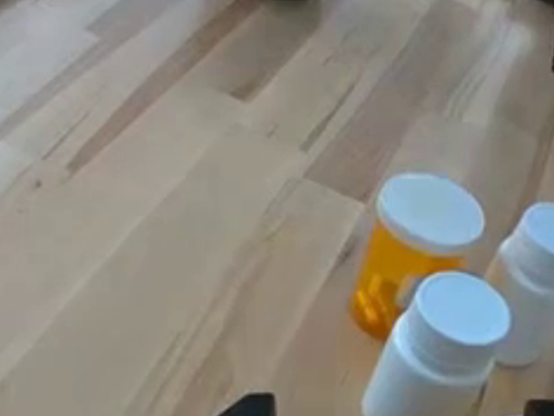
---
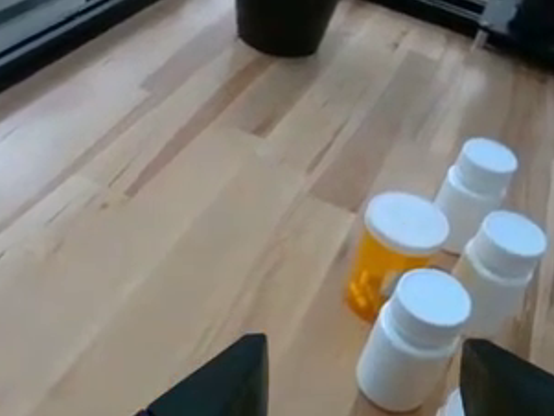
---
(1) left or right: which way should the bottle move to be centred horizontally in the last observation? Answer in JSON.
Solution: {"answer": "left"}
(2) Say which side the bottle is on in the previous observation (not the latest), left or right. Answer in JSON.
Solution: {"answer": "right"}
